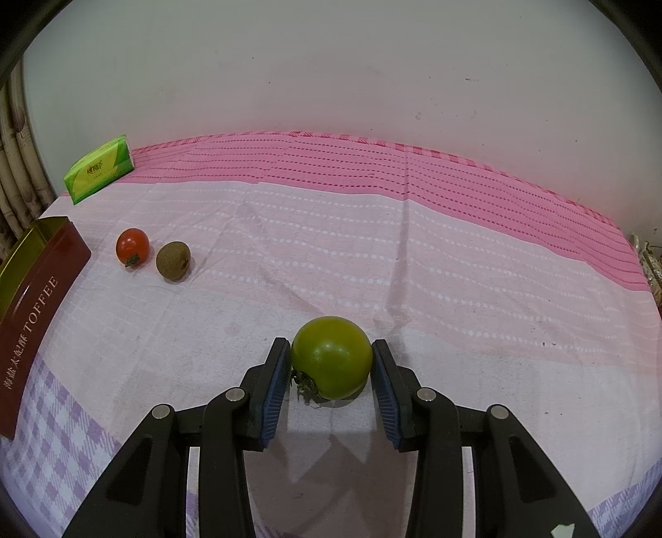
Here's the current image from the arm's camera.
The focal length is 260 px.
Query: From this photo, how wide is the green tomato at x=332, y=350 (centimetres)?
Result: 3 centimetres wide.
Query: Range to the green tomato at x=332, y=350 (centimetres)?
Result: 9 centimetres or so.
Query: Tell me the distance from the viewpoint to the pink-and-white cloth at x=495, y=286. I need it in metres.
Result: 0.15 metres from the camera.
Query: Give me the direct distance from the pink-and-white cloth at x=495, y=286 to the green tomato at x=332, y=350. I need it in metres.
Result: 0.13 metres
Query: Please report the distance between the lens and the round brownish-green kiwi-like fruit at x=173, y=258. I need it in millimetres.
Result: Depth: 144 millimetres.
